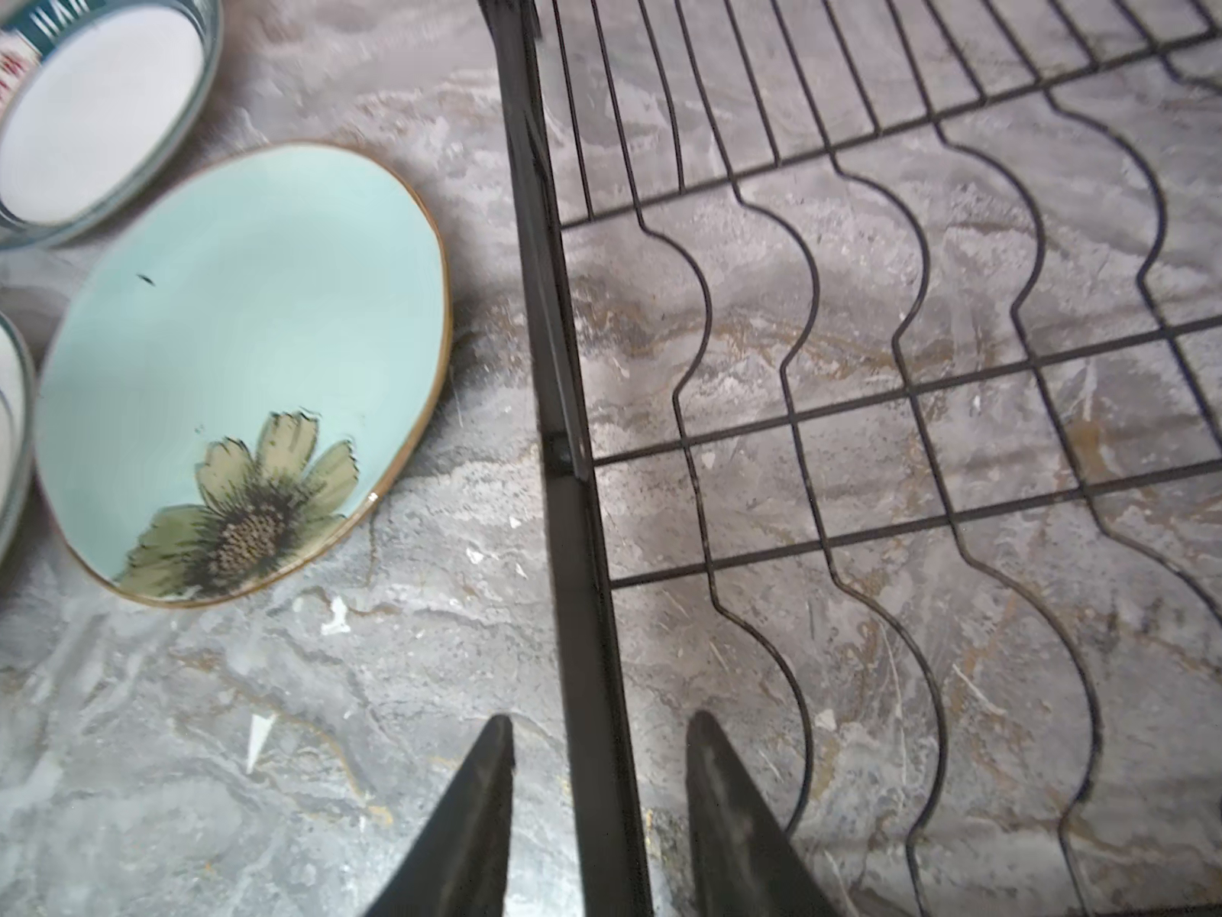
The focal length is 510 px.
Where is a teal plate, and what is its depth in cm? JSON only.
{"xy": [244, 367], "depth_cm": 23.4}
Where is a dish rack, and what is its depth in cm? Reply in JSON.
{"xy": [982, 55], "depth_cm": 19.9}
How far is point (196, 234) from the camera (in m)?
0.253
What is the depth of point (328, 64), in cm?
28.7
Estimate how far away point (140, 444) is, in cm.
23.1
